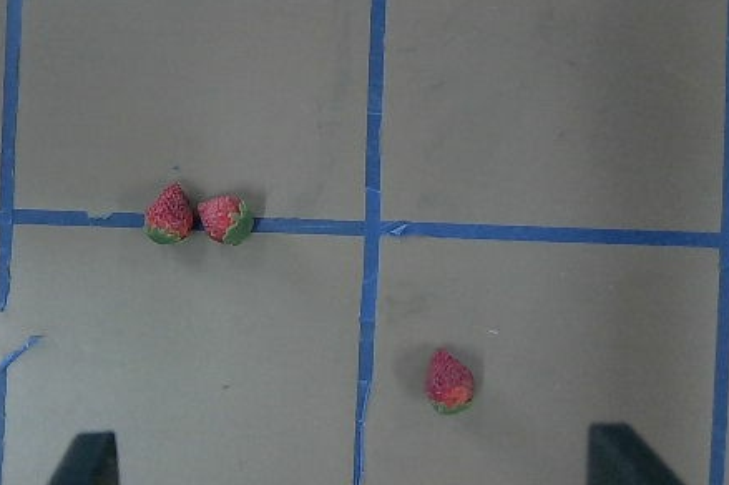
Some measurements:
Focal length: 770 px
Looking at the image, how far left or right of the fingertips is the strawberry at (166, 220)? No need to be exact.
Answer:
Left by 93 millimeters.
How far should I advance the hand so its fingertips are level with the strawberry at (166, 220)? No need to be exact.
Answer:
323 millimeters.
